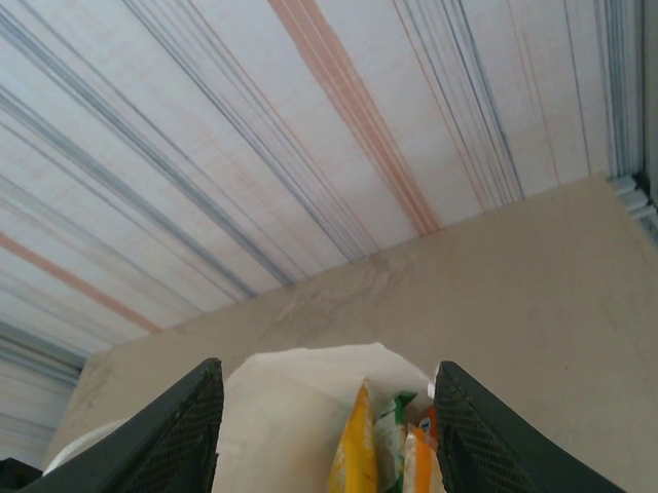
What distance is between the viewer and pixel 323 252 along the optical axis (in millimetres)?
675

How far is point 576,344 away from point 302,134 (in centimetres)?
39.6

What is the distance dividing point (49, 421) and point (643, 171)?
1216mm

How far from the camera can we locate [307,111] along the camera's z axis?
484 millimetres

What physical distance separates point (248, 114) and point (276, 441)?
0.360m

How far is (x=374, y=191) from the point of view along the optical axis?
576 millimetres

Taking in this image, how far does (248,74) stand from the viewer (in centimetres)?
45.2

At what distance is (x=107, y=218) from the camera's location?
0.625 m

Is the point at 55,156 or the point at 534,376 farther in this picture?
the point at 55,156

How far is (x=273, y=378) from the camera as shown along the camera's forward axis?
332mm

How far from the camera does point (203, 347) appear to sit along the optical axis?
0.763 m

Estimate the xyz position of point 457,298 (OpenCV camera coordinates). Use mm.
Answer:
(176, 73, 544)

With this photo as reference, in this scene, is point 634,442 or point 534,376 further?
point 534,376

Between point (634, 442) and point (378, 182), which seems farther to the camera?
point (378, 182)

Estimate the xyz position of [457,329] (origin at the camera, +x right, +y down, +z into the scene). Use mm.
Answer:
(167, 109, 519)

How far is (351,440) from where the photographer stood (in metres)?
0.322

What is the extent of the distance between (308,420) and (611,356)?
31.5 centimetres

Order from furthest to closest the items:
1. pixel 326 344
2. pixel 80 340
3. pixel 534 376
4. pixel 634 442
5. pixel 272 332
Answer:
1. pixel 80 340
2. pixel 272 332
3. pixel 326 344
4. pixel 534 376
5. pixel 634 442

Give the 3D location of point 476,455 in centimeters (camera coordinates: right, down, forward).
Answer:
(2.7, 3.8, 7.2)

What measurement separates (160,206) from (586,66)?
57.4 cm

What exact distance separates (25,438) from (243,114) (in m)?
0.876

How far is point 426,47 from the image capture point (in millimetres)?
426

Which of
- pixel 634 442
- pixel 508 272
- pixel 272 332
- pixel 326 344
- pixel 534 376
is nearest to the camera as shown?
pixel 634 442
